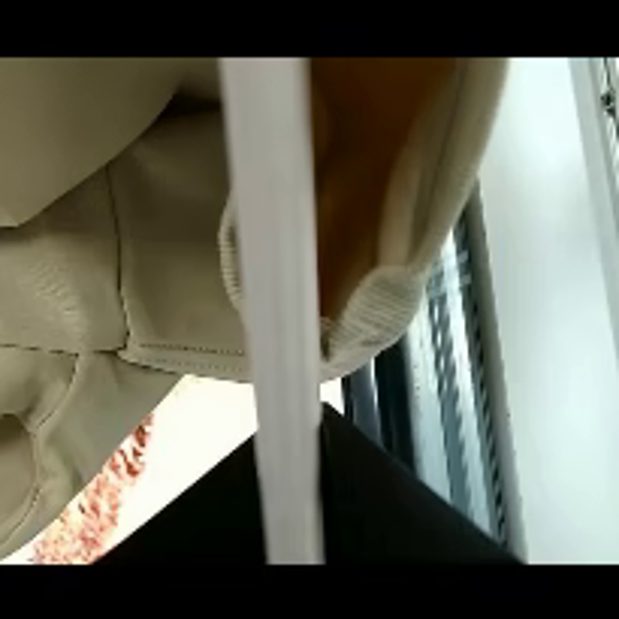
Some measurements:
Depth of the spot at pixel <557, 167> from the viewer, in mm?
Somewhere near 345 mm.

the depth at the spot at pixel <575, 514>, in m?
Roughly 0.318 m.

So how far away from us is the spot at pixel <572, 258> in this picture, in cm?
Around 33.9 cm.

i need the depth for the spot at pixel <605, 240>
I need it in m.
The depth is 0.345 m.

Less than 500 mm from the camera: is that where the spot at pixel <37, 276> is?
Yes

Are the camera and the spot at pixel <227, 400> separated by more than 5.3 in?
Yes

